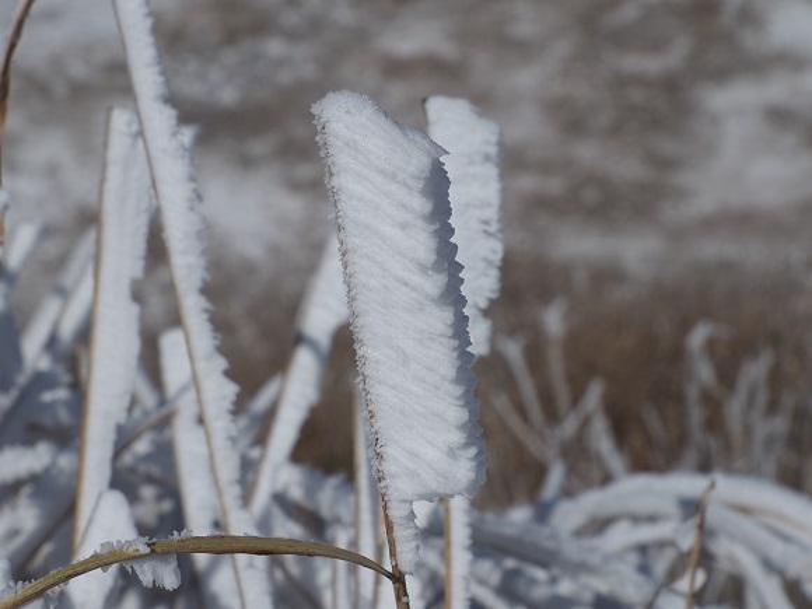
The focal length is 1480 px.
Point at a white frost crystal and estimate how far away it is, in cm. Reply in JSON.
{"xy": [405, 305], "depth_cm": 42.0}
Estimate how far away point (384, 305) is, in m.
0.424
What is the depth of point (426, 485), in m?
0.433
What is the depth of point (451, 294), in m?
0.418
